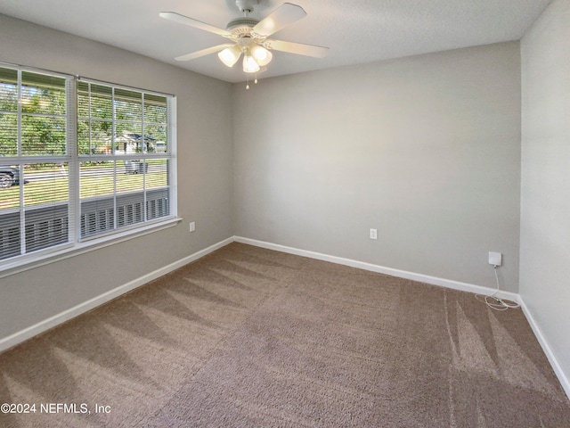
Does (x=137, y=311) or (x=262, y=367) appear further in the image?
(x=137, y=311)

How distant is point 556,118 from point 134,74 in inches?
139

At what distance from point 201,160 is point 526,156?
344 centimetres

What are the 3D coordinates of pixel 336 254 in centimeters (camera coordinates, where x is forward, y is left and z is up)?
(383, -66, -52)

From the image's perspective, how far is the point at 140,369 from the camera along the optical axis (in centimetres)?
196

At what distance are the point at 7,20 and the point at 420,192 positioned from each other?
148 inches

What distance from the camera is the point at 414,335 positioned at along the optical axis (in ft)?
7.68

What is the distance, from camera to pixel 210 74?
3.79 metres

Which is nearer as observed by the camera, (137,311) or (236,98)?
(137,311)

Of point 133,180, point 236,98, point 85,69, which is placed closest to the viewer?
point 85,69

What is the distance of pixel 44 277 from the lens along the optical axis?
7.82 feet

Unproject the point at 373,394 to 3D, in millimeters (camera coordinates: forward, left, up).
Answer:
(1762, -523, -1064)

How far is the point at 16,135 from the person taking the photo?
2.21 metres

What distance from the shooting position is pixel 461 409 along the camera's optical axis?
5.46 ft

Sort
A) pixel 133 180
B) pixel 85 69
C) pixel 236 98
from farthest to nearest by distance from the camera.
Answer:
pixel 236 98, pixel 133 180, pixel 85 69

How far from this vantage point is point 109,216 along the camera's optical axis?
2.96m

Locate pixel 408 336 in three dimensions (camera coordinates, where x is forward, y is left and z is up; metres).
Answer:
(2.33, -0.96, -0.96)

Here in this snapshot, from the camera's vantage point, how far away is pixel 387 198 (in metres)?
3.39

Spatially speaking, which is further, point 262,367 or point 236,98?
point 236,98

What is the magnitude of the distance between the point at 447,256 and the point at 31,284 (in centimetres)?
375

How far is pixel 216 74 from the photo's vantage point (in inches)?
149

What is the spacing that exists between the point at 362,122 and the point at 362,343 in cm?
236

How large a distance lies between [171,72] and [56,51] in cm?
115
